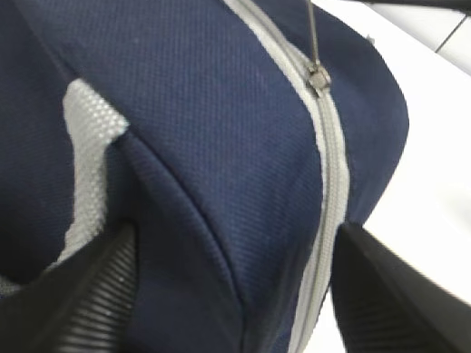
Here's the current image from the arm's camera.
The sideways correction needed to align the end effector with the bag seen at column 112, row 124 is 3.0 centimeters to the left.
